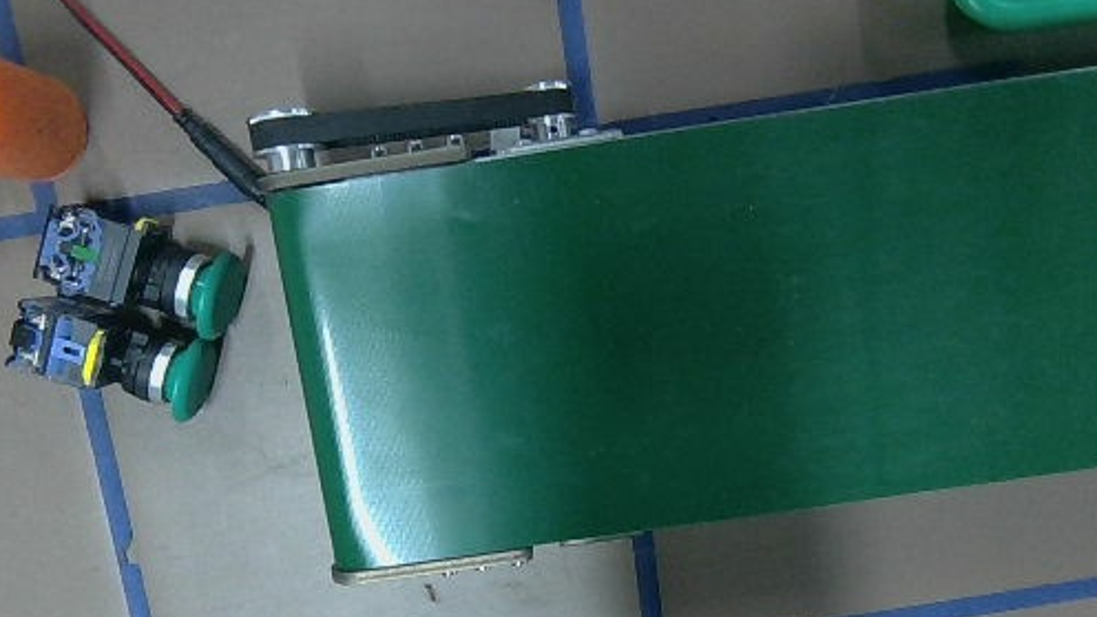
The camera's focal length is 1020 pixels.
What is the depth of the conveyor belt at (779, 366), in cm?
38.6
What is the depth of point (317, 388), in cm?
39.6
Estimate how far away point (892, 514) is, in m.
0.477
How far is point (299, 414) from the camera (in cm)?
47.2
